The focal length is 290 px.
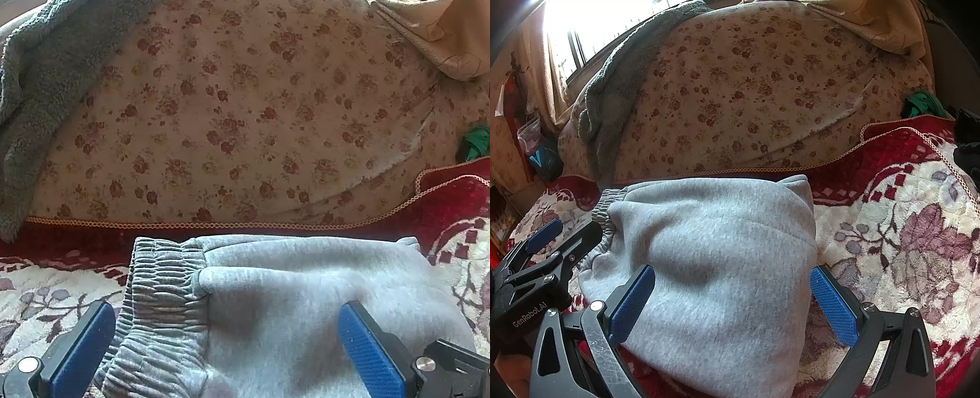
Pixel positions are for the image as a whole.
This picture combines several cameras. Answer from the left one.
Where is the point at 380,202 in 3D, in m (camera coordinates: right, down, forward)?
(0.264, 0.003, 0.515)

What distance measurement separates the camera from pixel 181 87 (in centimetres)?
48.8

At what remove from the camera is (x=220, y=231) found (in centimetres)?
47.8

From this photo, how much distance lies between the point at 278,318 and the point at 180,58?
1.601 ft

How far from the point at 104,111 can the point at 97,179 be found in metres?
0.129

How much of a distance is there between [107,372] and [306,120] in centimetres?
51.6

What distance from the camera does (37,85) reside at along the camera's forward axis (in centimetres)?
42.0

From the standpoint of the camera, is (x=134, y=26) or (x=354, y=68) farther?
(x=354, y=68)

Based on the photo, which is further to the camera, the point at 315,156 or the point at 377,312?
the point at 315,156

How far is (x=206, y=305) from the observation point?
0.161m

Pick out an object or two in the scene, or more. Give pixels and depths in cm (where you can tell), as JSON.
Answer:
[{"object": "grey fleece blanket", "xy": [42, 85], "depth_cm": 42.2}, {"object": "grey sweatpants", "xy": [275, 351], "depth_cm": 14.6}, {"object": "green cloth", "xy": [481, 143]}, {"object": "ribbed elastic waistband", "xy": [159, 318], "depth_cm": 15.4}]

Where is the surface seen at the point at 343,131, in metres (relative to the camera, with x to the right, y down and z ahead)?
(0.194, -0.137, 0.535)

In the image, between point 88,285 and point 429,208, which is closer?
point 88,285

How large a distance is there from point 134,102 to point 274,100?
258 mm

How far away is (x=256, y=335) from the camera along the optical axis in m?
0.154

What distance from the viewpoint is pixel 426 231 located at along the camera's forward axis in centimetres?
44.7

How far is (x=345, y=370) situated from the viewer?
0.451ft

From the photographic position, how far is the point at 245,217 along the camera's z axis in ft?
1.601
